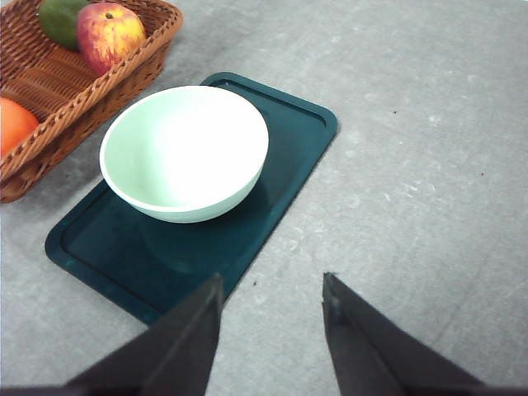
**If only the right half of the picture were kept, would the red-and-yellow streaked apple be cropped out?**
yes

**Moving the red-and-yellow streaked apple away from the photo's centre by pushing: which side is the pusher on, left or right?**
right

